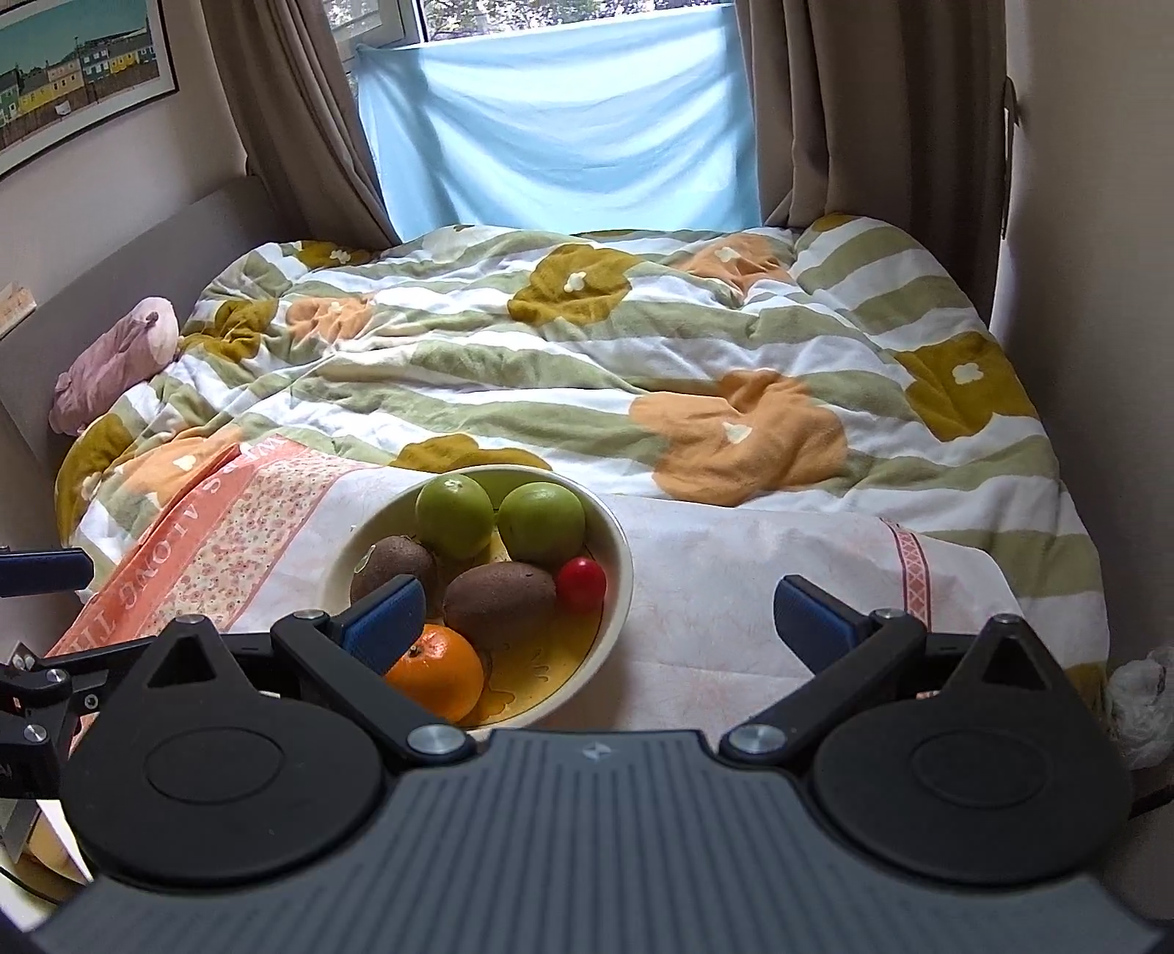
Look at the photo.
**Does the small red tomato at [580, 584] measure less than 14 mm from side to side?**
no

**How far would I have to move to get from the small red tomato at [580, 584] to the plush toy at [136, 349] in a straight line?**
1.208 m

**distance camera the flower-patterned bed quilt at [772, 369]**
0.751 m

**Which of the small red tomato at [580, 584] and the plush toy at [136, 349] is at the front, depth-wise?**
the small red tomato

